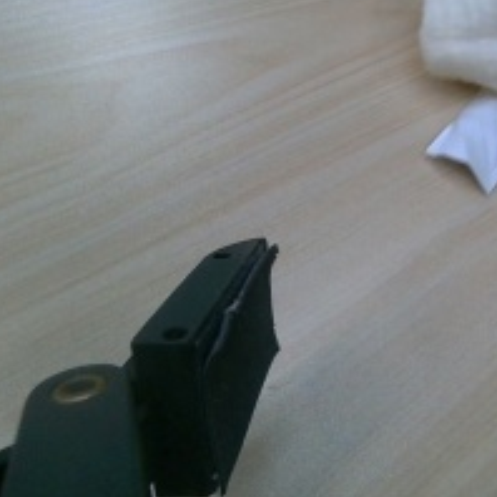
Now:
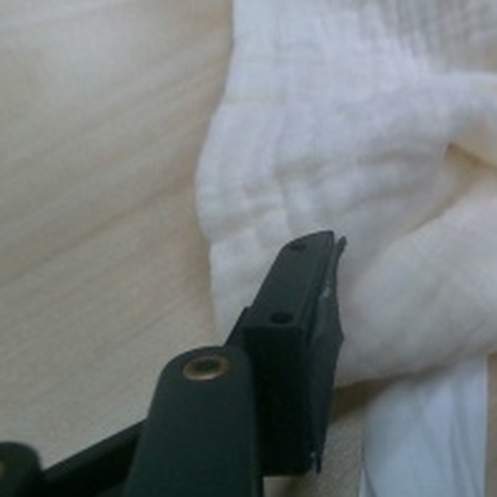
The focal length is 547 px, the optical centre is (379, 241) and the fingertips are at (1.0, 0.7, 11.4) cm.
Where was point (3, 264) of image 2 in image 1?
[81, 265]
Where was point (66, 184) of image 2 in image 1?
[135, 200]
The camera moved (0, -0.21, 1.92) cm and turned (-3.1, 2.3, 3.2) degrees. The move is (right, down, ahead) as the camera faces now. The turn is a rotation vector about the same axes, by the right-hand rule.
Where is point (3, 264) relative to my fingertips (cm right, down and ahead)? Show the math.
Same point in image 1: (81, 265)
Lens distortion: small
Without the rotation = (81, 265) rotated by (3.1, -2.3, -3.2) degrees = (53, 253)
Shift in x = 53 - 3 = 50 px
Pixels from centre = 53 - 379 = -326 px
Depth = (focal length * move right - pixels from centre * move ahead) / shift = (547 * 0 - (-326) * 1.92) / 50 = (0 - (-625.92)) / 50 = 625.92 / 50 = 12.5 cm
Right of the camera = (x - centre x) * depth / focal length = (3 - 379) * 12.5 / 547 = -8.6 cm
Down from the camera = (y - centre y) * depth / focal length = (264 - 241) * 12.5 / 547 = 0.5 cm
Offset = (right, down, depth) - fingertips = (-8.6, 0.5, 12.5) - (1.0, 0.7, 11.4) = (-9.6, -0.2, 1.1) cm
Between the fingers? no
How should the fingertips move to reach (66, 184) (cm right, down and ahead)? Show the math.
Same point in image 1: (135, 200)
Lens distortion: small
Without the rotation = (135, 200) rotated by (3.1, -2.3, -3.2) degrees = (104, 184)
Shift in x = 104 - 66 = 38 px
Pixels from centre = 104 - 379 = -275 px
Depth = (focal length * move right - pixels from centre * move ahead) / shift = (547 * 0 - (-275) * 1.92) / 38 = (0 - (-528)) / 38 = 528 / 38 = 13.9 cm
Right of the camera = (x - centre x) * depth / focal length = (66 - 379) * 13.9 / 547 = -8.0 cm
Down from the camera = (y - centre y) * depth / focal length = (184 - 241) * 13.9 / 547 = -1.4 cm
Offset = (right, down, depth) - fingertips = (-8.0, -1.4, 13.9) - (1.0, 0.7, 11.4) = (-9.0, -2.1, 2.5) cm
Between the fingers? no
